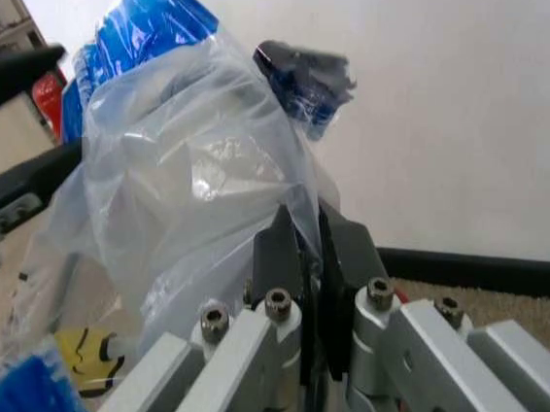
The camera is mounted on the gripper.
Tell me the distance from the viewpoint to the point at <446, 12>. Use centimeters. Just the number.
35.5
What distance separates the point at <357, 30> from the camera, in centimeters? Just the number.
40.7
does the point at <292, 333> exceed 10 centimetres in distance from the camera
no
Distance of the point at <259, 158> from the lens, in centimeters? Just the number.
13.2
